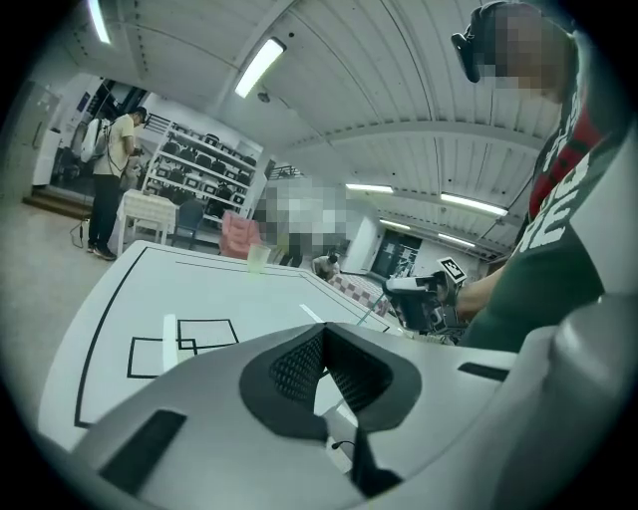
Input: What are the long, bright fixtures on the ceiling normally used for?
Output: Lighting a room
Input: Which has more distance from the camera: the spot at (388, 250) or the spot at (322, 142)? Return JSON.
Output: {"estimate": "spot at (388, 250)"}
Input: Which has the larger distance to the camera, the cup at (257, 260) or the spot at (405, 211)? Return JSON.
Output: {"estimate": "spot at (405, 211)"}
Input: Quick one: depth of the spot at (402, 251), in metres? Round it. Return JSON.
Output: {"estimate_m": 5.0}
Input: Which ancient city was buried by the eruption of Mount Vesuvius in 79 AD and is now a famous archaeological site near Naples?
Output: The city was Pompeii.
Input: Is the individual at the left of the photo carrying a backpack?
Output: Yes, a backpack is visible.
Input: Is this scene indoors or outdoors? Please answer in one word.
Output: Indoors
